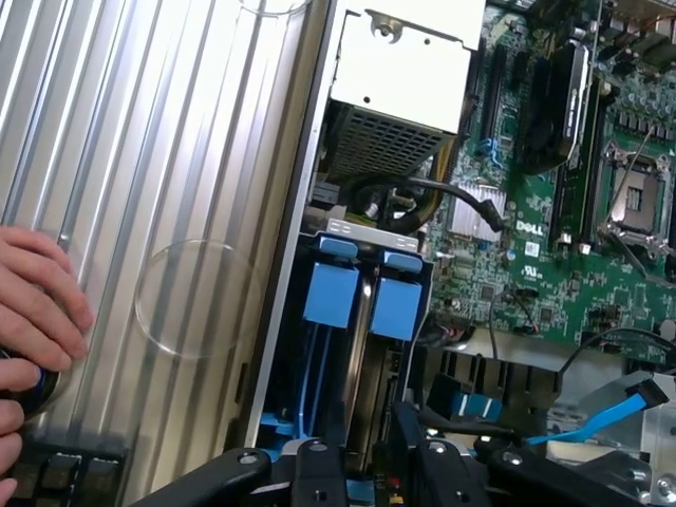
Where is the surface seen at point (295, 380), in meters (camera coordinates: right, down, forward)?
(-0.022, 0.064, 0.216)

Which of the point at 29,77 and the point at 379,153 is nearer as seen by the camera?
the point at 379,153

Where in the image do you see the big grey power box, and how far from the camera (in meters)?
[396,79], 0.193 meters

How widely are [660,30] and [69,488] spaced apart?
0.607 metres

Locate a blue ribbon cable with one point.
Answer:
[599, 418]

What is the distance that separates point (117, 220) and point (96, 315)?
76 millimetres

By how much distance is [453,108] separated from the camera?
0.197 metres

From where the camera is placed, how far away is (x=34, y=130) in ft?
1.054

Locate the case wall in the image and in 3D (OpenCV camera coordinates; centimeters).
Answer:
(283, 265), at (-2.2, 0.3, 17.3)

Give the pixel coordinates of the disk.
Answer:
(400, 308)

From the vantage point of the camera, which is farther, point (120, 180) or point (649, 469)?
point (120, 180)

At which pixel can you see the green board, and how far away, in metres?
[592,211], 0.373 metres

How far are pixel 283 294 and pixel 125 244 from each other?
0.702 feet

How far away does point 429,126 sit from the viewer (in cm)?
19.5

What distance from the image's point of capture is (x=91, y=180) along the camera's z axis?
0.326 metres

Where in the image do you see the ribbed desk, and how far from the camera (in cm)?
(160, 158), 33.7 cm

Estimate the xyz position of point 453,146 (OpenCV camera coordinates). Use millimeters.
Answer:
(76, -73, 269)

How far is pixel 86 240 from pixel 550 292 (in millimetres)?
390

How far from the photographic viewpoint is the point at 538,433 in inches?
10.50

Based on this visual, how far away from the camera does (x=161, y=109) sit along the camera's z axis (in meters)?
0.340

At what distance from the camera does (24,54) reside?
12.74 inches

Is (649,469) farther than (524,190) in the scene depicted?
No

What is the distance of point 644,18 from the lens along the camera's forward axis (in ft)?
1.244
